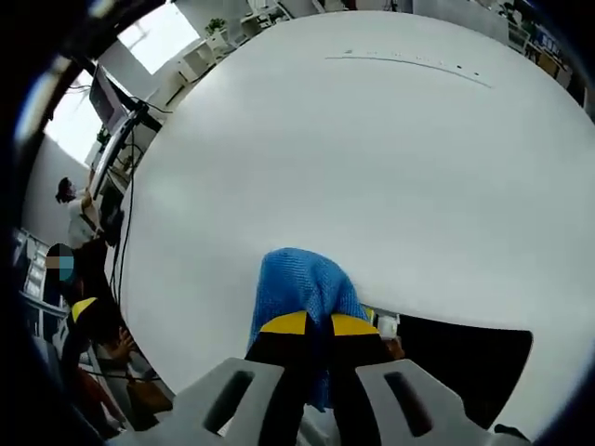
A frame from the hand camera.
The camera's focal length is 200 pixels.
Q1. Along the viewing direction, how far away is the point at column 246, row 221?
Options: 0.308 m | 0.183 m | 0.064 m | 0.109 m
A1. 0.183 m

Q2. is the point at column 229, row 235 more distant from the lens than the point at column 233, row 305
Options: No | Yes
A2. Yes

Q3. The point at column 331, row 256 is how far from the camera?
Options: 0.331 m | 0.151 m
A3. 0.151 m

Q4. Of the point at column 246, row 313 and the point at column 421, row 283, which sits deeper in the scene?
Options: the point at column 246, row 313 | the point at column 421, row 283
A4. the point at column 246, row 313

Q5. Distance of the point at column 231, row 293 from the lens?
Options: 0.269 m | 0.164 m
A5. 0.164 m

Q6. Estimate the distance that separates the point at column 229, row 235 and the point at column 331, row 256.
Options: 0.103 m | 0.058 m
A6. 0.103 m

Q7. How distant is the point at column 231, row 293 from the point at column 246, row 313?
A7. 0.024 m

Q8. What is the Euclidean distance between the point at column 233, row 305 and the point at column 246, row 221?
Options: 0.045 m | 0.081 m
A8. 0.081 m

